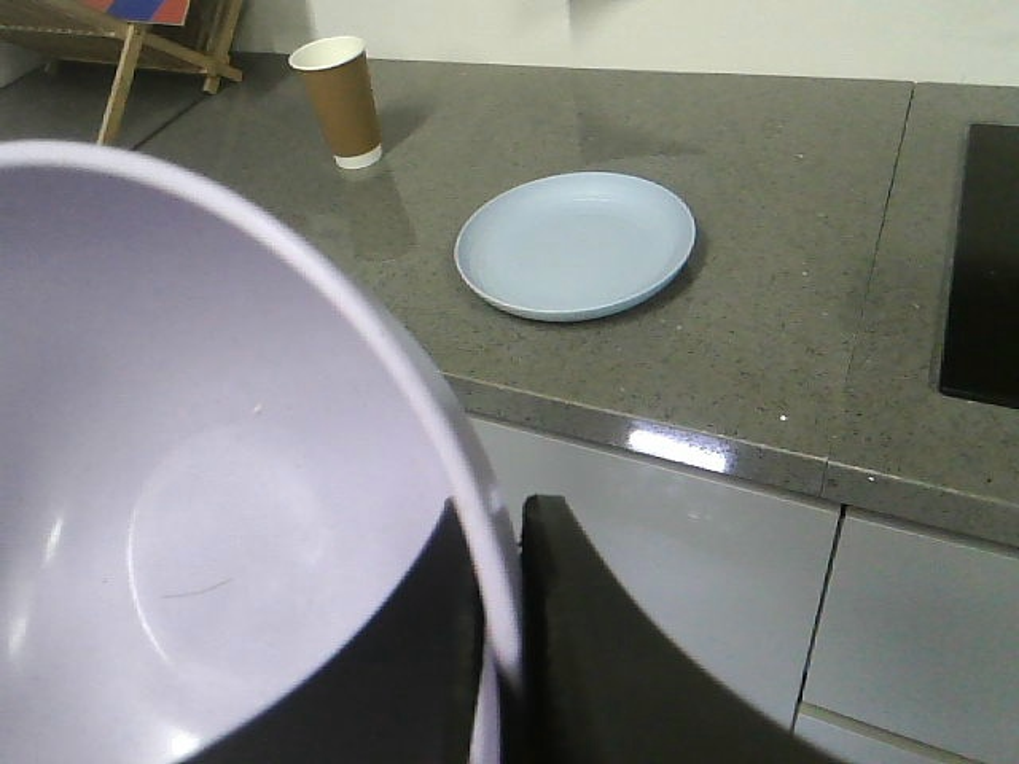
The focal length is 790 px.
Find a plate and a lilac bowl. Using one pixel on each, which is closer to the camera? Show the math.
Plate: at (573, 245), depth ≈ 76.6 cm
Lilac bowl: at (193, 479), depth ≈ 16.0 cm
Depths: 16.0 < 76.6
Closer to the camera: lilac bowl
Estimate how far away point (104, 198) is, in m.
0.120
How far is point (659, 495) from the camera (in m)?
0.660
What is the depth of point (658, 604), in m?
0.780
